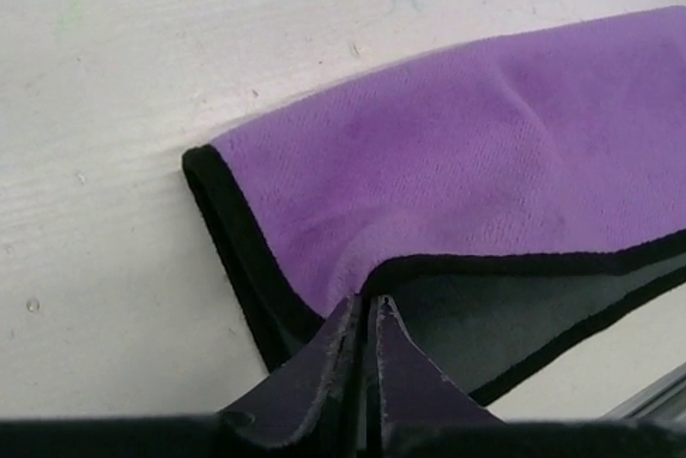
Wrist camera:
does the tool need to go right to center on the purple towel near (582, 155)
yes
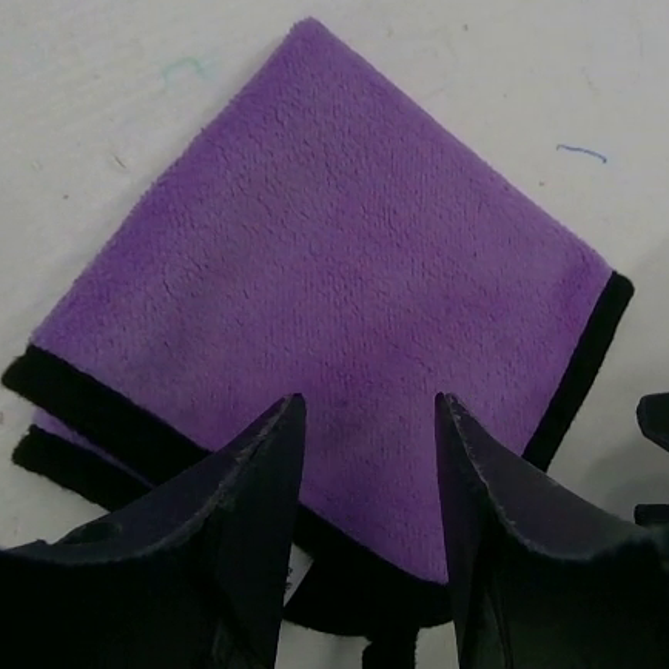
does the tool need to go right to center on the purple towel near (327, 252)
no
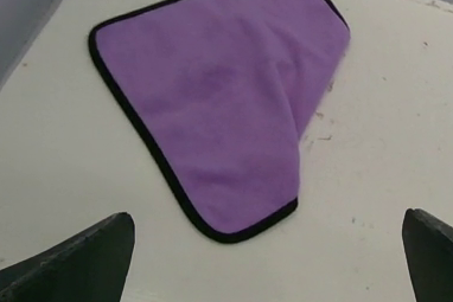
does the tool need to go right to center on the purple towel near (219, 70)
no
